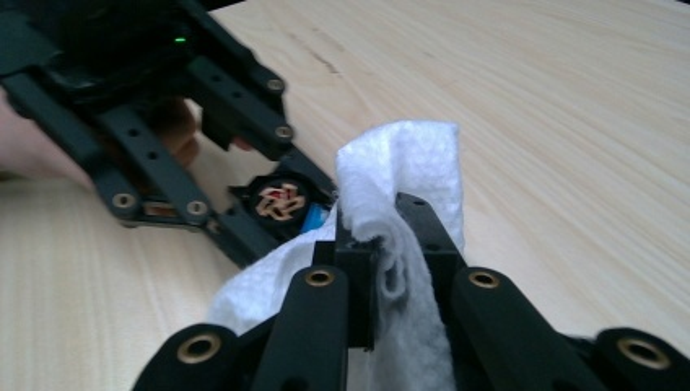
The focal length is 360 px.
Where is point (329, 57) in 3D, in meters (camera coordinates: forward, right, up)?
(0.321, -0.014, 0.125)

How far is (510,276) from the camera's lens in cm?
17.5

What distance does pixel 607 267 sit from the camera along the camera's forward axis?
17.4 cm

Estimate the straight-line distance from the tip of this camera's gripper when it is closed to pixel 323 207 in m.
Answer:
0.031

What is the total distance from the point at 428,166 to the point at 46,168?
0.576 ft

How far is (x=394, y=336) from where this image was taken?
71mm

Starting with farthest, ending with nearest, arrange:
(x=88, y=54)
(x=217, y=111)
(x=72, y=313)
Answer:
1. (x=72, y=313)
2. (x=217, y=111)
3. (x=88, y=54)

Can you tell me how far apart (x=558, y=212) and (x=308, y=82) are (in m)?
0.209

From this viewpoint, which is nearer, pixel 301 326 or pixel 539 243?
pixel 301 326

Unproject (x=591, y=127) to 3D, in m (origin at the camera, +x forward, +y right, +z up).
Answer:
(0.239, 0.168, 0.046)

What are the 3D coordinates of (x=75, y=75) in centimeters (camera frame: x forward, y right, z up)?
(11.8, -9.0, 4.0)

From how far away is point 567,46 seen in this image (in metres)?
0.308

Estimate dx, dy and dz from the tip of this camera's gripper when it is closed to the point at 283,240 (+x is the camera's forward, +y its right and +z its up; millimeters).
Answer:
(18, -31, -10)

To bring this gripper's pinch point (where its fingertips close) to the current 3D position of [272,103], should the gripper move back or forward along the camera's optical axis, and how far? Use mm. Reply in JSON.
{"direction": "forward", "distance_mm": 40}

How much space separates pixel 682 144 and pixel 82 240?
0.375 m

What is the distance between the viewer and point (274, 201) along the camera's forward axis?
13.3cm

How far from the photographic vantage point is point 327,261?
84 millimetres

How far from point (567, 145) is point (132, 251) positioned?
0.902 feet

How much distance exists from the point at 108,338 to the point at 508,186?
22.8 cm

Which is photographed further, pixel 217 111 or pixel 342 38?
pixel 342 38

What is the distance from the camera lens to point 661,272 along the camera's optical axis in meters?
0.171

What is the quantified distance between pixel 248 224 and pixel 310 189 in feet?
0.089

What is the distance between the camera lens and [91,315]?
0.176 metres

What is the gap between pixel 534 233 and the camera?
0.621 feet

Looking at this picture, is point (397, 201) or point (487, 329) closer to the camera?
point (487, 329)

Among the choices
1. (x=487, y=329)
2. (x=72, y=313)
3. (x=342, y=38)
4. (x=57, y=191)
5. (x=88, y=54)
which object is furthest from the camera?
(x=342, y=38)

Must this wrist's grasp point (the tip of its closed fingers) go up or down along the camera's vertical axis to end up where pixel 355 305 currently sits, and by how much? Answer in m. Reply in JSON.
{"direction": "down", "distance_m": 0.017}
